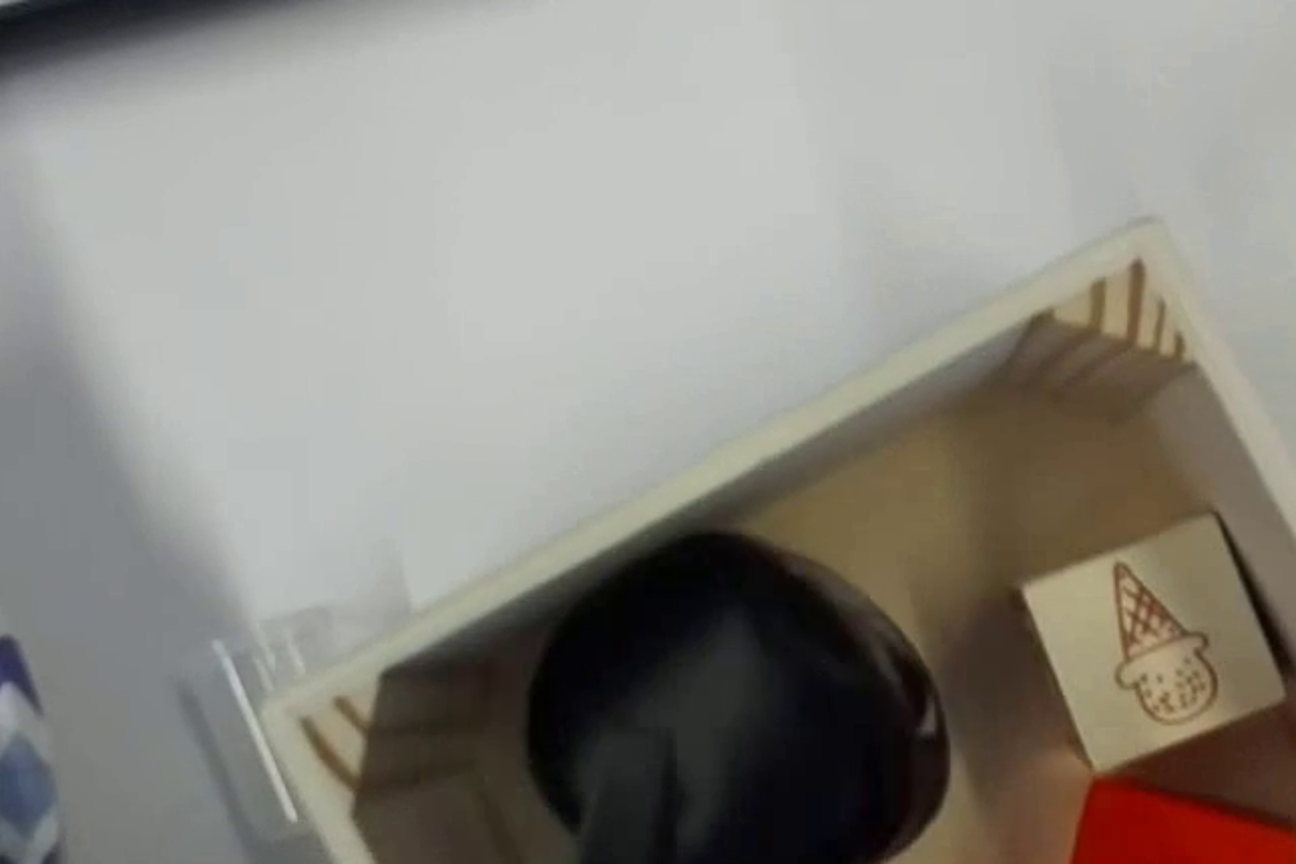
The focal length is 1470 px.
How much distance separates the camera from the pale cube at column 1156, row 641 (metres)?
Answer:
Approximately 0.211 meters.
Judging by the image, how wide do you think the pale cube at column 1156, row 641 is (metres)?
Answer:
Approximately 0.031 meters.
